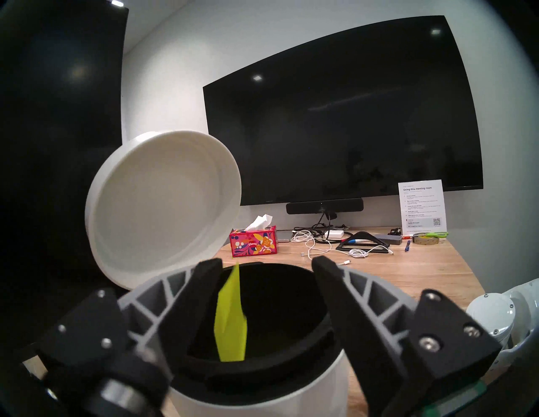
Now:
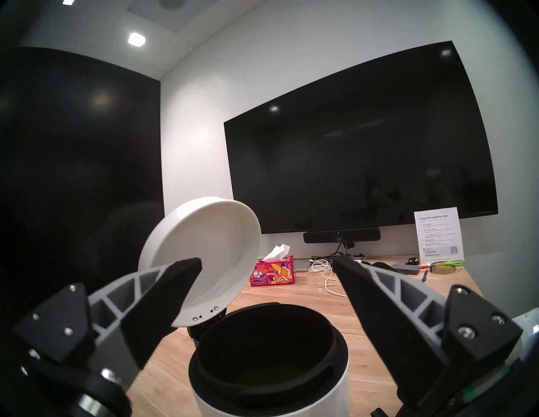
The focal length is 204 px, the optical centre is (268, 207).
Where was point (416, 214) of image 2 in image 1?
[400, 185]
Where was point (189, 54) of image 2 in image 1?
[167, 18]
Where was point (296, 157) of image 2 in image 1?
[279, 125]
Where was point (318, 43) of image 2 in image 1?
[305, 7]
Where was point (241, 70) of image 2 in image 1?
[222, 33]
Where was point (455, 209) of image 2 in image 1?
[439, 181]
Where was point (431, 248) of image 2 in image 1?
[414, 219]
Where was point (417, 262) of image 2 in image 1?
[399, 233]
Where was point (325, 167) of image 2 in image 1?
[309, 136]
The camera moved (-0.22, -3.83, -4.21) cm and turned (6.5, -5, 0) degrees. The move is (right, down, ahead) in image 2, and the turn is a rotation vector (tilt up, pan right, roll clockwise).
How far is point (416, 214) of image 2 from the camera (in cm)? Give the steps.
Match in image 1: (400, 185)
Lens distortion: too large to triangulate
Depth by eye ≈ 99.4 cm
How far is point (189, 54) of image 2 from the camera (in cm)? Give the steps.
Match in image 1: (167, 18)
Lens distortion: too large to triangulate
Depth by eye ≈ 210.0 cm
